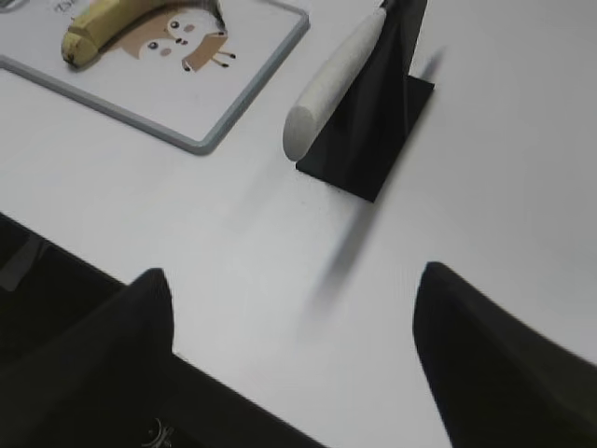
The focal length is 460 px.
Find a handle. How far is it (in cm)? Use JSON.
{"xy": [336, 79], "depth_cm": 26.3}
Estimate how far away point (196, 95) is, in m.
0.45
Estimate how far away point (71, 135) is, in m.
0.43
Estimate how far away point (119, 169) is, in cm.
40.9
